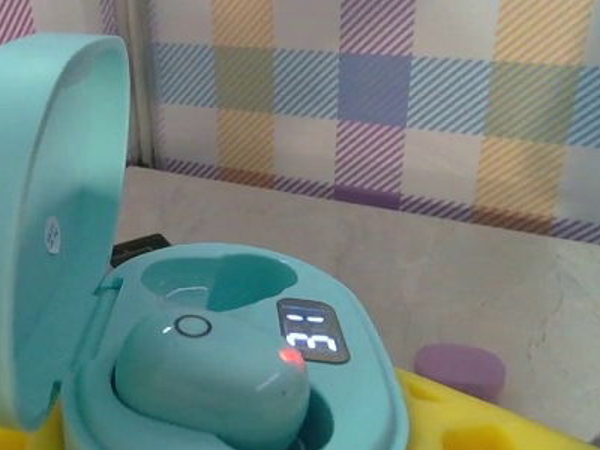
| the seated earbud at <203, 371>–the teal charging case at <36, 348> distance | 2.2 centimetres |
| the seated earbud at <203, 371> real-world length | 2.1 centimetres |
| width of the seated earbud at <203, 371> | 1.3 centimetres |
